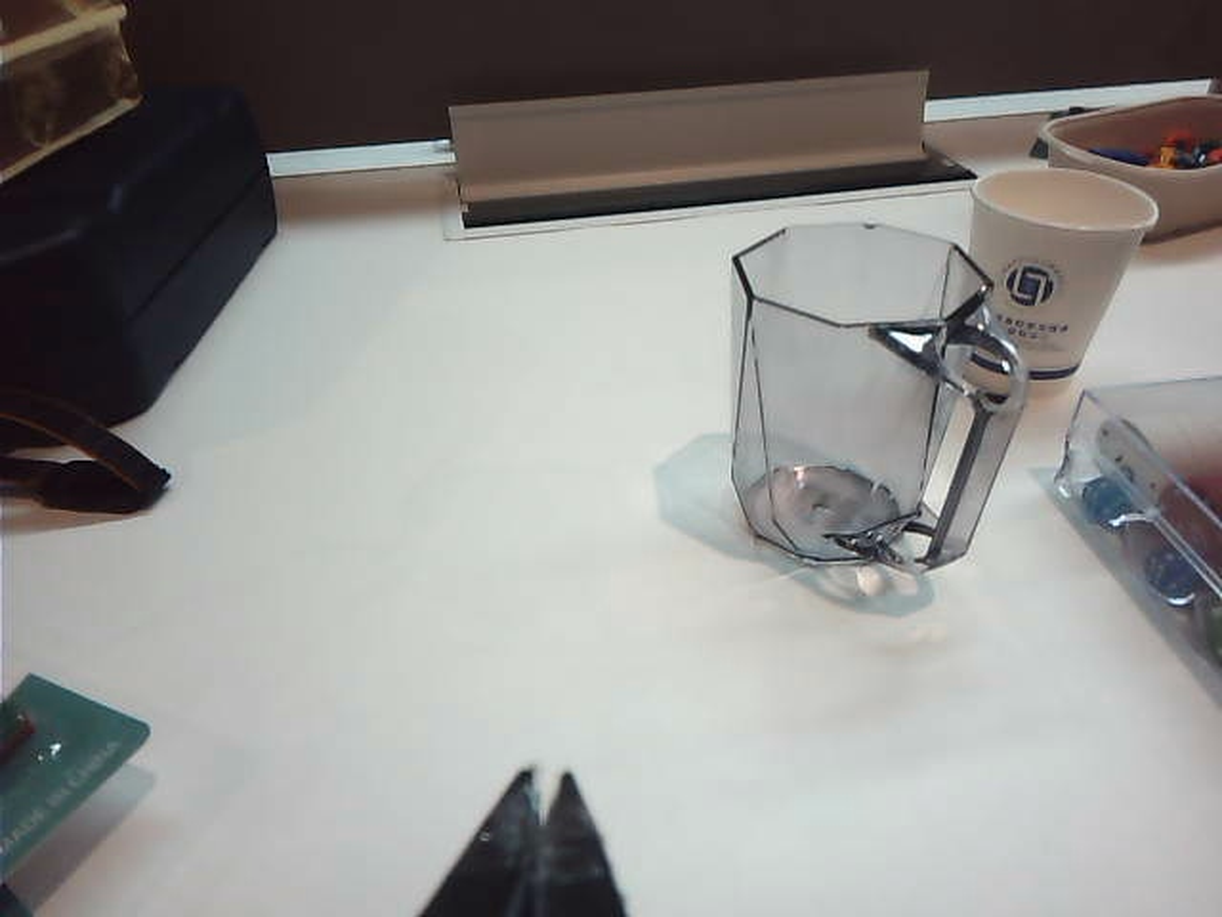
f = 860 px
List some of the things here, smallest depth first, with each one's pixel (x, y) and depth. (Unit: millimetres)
green card: [58, 746]; 229 mm
clear plastic mug: [854, 344]; 251 mm
clear plastic box: [1138, 474]; 301 mm
white paper cup: [1056, 245]; 350 mm
black strap: [117, 478]; 351 mm
black box: [119, 251]; 382 mm
clear plastic box: [67, 71]; 437 mm

